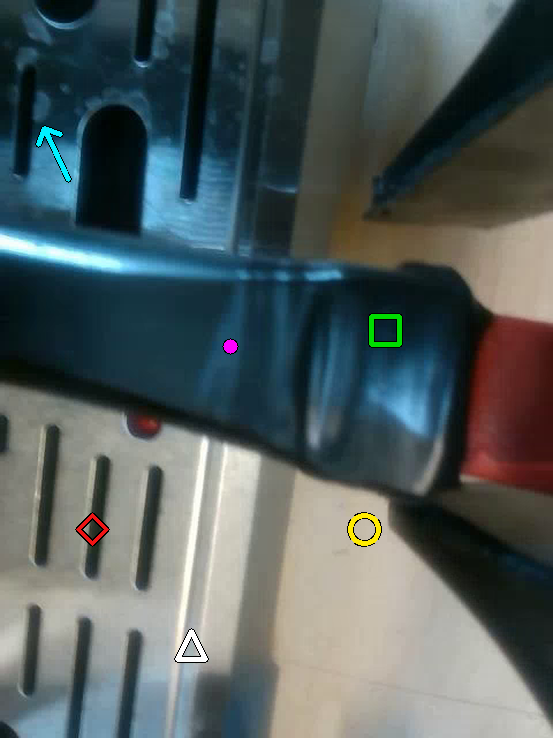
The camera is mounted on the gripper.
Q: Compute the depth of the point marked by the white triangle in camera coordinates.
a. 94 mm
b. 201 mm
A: b.
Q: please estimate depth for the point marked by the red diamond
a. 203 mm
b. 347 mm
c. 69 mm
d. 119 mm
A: a.
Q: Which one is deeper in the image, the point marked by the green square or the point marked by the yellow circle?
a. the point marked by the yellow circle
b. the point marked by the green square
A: a.
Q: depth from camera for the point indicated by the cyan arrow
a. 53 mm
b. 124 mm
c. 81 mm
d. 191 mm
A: d.
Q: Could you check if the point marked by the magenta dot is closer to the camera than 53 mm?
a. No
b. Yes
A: a.
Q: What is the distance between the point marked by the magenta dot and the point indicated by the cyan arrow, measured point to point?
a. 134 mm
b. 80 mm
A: a.
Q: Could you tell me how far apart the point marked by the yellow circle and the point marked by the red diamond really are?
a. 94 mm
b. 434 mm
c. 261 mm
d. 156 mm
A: a.
